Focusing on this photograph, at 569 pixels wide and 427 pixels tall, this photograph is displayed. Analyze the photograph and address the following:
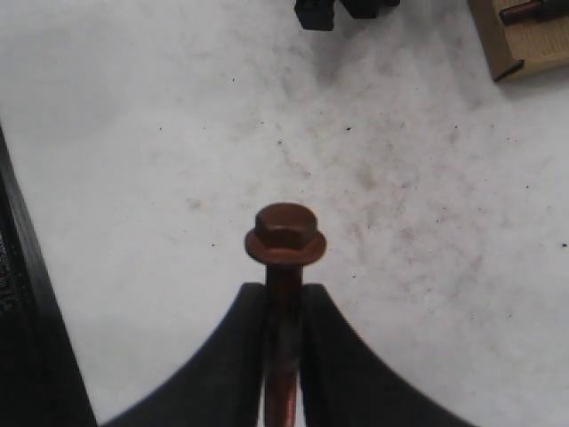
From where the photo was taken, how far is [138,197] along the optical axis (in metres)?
0.338

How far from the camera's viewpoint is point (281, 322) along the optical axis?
10.8cm

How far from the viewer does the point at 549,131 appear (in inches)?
13.25

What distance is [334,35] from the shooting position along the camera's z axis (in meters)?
0.349

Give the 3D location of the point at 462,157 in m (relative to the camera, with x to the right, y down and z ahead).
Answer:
(0.136, -0.027, 0.336)

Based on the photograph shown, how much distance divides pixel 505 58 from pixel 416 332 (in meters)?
0.208

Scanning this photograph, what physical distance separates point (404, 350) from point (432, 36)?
0.243 meters

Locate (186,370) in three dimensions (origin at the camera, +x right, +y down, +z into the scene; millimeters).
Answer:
(-17, 30, 75)

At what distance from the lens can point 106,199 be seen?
0.338 meters

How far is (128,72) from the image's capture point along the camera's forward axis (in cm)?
34.9

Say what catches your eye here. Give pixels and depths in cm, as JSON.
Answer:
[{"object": "copper-coloured bolt", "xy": [286, 234], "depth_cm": 9.9}]

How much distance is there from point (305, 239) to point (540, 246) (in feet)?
0.964

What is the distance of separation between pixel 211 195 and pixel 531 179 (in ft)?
0.800

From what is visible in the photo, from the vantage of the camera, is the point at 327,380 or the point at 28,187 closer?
the point at 327,380

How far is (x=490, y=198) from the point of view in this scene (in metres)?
0.332

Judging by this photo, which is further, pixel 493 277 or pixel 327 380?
pixel 493 277

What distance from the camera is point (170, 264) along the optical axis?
331 mm
